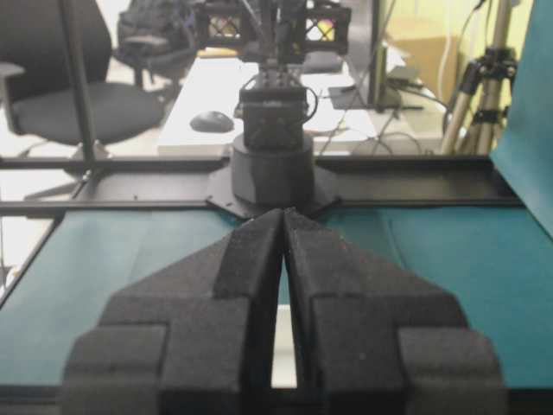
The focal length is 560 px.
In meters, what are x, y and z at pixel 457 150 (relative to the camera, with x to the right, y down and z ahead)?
(0.374, -0.133, 1.139)

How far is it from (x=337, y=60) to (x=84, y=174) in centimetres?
90.2

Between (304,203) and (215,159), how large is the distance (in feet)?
0.819

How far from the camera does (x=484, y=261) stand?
2.341ft

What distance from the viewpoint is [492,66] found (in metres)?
1.031

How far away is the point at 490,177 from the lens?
929 millimetres

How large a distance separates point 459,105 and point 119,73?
239.1 centimetres

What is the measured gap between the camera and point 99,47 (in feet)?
8.267

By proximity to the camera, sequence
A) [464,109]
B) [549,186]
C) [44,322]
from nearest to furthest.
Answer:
[44,322] < [549,186] < [464,109]

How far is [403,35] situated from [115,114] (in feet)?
3.998

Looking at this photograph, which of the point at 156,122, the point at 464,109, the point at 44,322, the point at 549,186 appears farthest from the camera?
the point at 156,122

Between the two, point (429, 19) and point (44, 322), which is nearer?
point (44, 322)

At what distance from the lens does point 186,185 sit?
0.949 meters

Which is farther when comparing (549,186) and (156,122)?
(156,122)

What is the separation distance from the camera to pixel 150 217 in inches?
33.04

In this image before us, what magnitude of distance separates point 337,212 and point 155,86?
2.561 m

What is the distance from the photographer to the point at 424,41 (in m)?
2.291

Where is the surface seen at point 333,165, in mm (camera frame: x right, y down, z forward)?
(107, -89, 985)

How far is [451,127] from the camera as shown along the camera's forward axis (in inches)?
43.24

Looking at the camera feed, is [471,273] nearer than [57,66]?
Yes

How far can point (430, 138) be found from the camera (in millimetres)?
1176

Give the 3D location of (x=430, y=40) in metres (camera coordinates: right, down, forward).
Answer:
(0.643, -0.718, 2.290)

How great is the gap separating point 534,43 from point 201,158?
570 millimetres
